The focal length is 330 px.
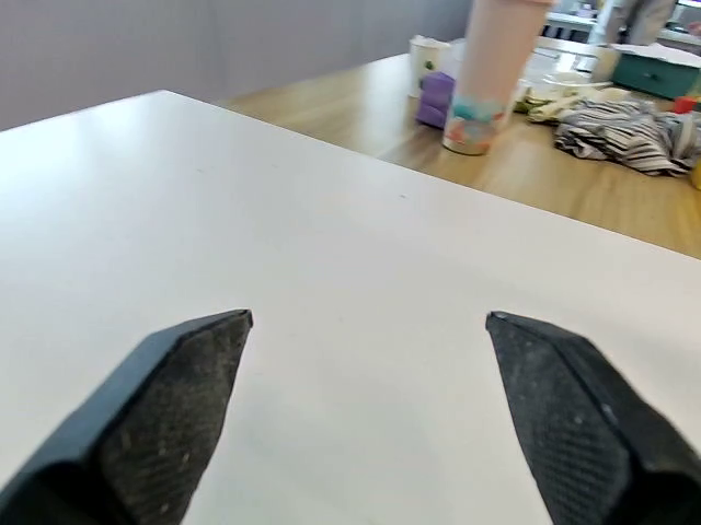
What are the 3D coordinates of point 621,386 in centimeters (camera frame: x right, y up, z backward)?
(4.6, -1.7, -5.8)

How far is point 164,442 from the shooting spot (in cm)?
6.2

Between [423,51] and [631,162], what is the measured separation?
0.350 m

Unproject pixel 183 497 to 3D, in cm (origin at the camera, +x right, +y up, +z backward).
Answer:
(-3.6, -4.2, -6.7)

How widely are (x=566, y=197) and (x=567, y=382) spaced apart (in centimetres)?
38.2

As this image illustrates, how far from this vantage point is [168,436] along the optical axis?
0.063 meters

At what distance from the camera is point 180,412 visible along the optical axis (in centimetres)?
6.6

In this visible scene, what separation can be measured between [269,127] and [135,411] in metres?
0.452

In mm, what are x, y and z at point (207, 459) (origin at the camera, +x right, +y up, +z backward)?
(-36, -40, -77)

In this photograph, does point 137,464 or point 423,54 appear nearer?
point 137,464

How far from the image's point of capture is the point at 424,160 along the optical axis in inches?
16.62

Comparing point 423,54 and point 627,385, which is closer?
point 627,385

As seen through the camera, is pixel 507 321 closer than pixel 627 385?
No

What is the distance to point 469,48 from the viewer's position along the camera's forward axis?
0.391m

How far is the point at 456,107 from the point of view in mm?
429

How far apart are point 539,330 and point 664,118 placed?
0.622 meters

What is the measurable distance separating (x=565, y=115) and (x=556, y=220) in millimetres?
308

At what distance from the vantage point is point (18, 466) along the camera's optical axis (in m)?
0.136

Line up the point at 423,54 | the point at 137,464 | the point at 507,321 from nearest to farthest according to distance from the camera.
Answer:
the point at 137,464 < the point at 507,321 < the point at 423,54

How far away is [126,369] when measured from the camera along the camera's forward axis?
61 millimetres

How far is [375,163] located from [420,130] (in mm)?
168

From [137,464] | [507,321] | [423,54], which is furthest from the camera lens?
[423,54]

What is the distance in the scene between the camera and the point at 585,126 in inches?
18.72
